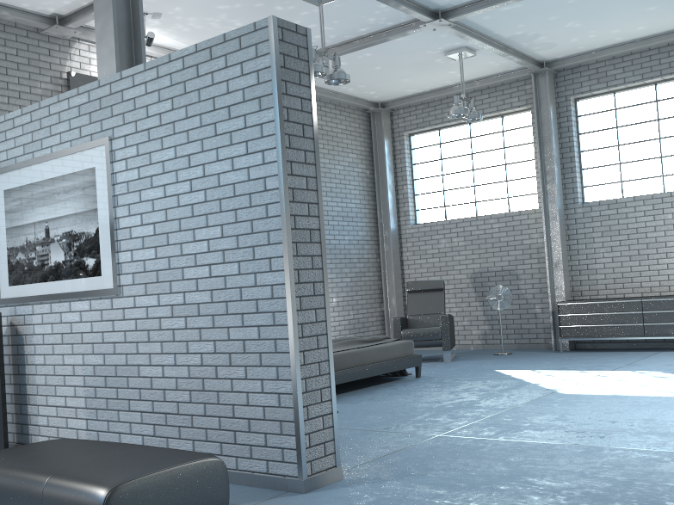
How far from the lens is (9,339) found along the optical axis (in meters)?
5.74

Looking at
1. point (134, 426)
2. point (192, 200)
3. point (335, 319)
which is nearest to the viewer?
point (192, 200)

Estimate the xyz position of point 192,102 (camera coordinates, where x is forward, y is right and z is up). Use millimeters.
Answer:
(4455, -832, 863)

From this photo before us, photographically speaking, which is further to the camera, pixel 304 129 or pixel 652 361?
pixel 652 361

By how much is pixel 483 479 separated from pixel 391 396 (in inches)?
130

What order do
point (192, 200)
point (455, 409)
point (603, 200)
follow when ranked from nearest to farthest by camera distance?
point (192, 200) → point (455, 409) → point (603, 200)

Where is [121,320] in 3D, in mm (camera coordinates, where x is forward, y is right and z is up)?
(4886, -1360, -431)

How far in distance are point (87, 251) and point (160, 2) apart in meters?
3.57

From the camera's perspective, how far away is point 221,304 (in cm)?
431

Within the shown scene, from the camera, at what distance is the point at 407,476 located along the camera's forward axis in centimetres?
411

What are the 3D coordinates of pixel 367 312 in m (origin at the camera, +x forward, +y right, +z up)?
(11.95, 0.47, -0.95)

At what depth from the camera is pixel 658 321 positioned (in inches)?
366

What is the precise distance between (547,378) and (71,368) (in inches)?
181

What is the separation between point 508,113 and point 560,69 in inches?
40.4

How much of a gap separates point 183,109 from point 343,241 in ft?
23.7

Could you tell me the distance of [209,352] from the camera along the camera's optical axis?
14.3ft

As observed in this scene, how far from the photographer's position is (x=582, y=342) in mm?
10428

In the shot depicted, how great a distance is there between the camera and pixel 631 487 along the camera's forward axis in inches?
140

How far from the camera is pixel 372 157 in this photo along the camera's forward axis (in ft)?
40.7

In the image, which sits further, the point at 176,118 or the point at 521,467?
the point at 176,118

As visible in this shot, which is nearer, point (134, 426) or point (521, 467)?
point (521, 467)

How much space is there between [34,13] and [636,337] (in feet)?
25.5

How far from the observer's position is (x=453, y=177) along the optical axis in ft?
39.2
